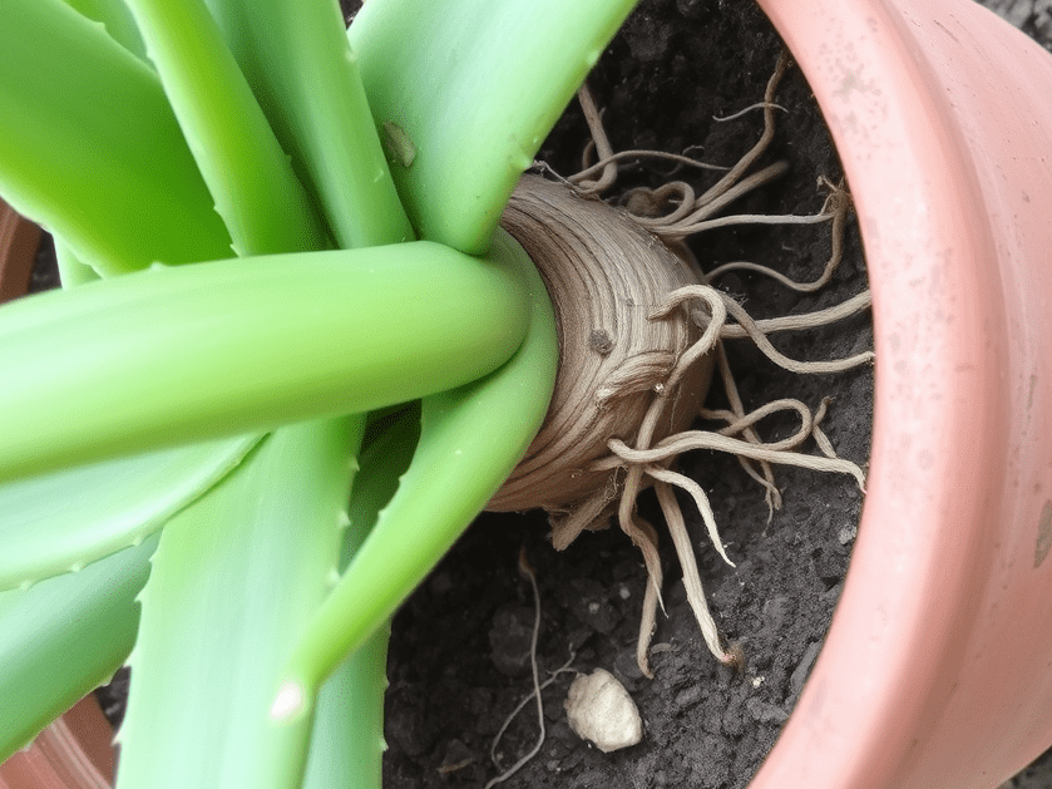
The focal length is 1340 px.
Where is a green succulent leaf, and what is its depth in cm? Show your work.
Location: (431, 494)
Endpoints: (286, 721), (548, 296)
Span in the image = sqrt((548 - 286)**2 + (721 - 296)**2) = 499 px
Physical span ~ 9.5 cm
Depth = focal length * physical span / span in the image = 1340 * 9.5 / 499 = 25.5 cm
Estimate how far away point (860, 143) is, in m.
0.27
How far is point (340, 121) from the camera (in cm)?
25.8
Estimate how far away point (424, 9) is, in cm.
27.5
